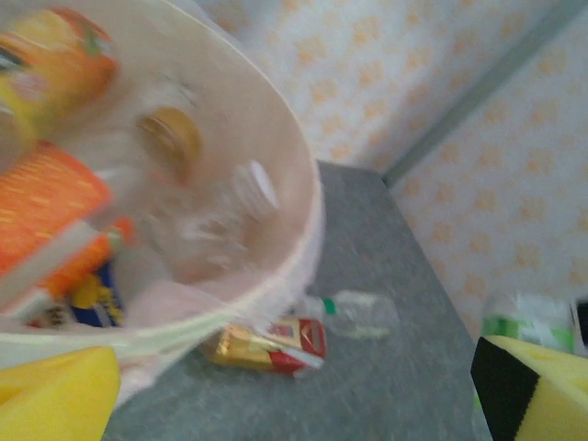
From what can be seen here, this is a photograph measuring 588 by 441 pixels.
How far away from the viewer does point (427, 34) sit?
62.9 cm

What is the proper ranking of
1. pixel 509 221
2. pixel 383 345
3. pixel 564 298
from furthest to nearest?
1. pixel 509 221
2. pixel 564 298
3. pixel 383 345

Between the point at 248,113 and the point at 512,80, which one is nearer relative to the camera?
the point at 248,113

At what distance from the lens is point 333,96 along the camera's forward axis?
26.83 inches

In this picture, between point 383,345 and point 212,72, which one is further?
point 383,345

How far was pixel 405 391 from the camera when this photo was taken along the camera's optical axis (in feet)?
1.82

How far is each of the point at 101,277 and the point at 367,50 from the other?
590 mm

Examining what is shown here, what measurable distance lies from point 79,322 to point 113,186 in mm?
71

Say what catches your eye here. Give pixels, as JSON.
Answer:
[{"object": "clear bottle", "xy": [354, 314]}]

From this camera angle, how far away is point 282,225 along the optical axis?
0.24m

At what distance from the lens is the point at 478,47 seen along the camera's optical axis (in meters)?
0.69

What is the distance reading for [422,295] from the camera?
2.373 ft

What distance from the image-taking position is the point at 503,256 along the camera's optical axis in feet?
2.42

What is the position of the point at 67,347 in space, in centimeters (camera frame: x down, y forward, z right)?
(3.9, 11.0, -6.8)

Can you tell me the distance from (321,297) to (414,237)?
1.194ft

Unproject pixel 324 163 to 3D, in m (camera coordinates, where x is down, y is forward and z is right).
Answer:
(-0.134, 0.831, 0.081)

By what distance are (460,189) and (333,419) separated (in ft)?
1.92

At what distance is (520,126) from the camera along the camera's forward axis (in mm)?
723
